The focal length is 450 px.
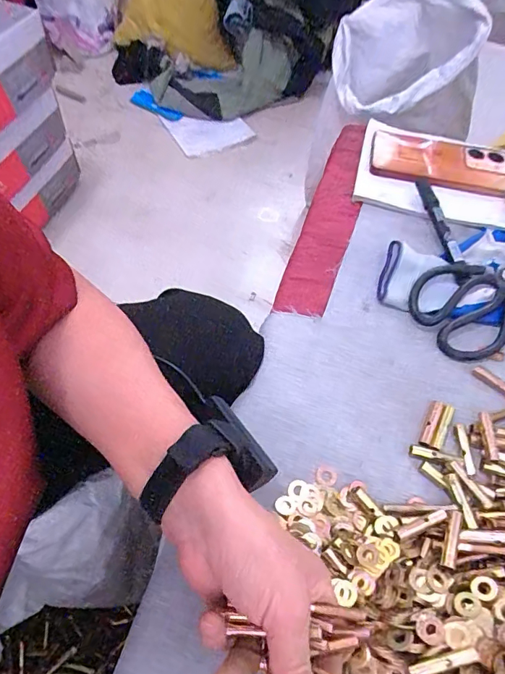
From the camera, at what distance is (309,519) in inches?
13.32

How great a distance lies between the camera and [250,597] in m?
0.240

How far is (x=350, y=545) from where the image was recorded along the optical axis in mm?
326

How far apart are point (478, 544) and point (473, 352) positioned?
0.179 m

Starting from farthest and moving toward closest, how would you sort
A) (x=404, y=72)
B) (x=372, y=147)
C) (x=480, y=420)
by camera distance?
(x=404, y=72) > (x=372, y=147) > (x=480, y=420)

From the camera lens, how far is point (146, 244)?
3.573ft

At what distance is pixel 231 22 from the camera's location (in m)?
1.078

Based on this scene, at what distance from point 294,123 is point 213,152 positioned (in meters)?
0.226

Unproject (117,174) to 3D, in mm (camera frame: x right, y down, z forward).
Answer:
(-333, -395, 1125)

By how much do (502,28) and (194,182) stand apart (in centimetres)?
124.8

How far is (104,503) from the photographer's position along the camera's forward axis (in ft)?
1.361

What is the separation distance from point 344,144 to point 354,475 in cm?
40.7

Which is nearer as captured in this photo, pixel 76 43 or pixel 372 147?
pixel 372 147

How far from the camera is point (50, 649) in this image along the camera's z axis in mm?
494

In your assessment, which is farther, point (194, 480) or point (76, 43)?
point (76, 43)

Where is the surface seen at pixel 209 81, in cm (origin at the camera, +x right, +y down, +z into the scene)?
(-11.3, -64.7, 120.2)

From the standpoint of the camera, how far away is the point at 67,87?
116.0 cm

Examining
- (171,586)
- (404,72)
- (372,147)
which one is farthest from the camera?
(404,72)

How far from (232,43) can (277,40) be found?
0.118 m

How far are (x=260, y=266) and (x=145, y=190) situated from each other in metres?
0.348

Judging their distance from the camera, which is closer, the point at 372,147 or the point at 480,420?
the point at 480,420

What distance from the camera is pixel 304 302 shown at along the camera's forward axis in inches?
17.75

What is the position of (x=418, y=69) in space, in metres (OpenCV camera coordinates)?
(0.293, -0.471, 0.856)
